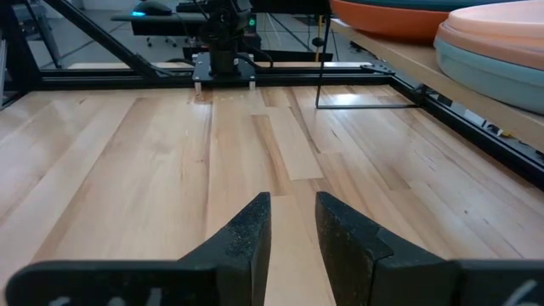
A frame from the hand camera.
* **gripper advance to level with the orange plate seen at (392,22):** 19.7 cm
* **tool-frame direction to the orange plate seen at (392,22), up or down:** up
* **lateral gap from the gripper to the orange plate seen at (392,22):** 10.6 cm right
